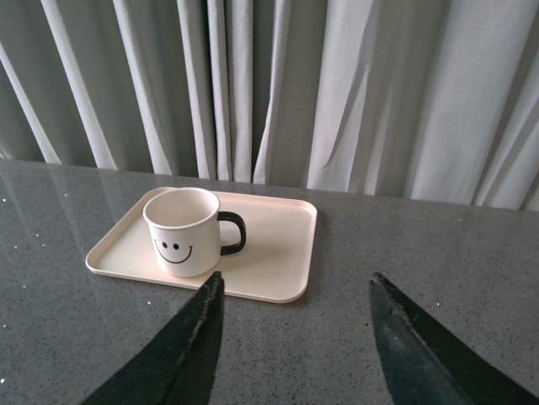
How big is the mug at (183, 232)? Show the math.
True span: about 11.0 cm
Edges: (152, 243), (238, 214)
Apparent span = sqrt((238 - 152)^2 + (243 - 214)^2) = 91 px
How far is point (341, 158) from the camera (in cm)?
57.5
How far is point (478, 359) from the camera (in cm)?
6.6
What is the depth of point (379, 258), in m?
0.47
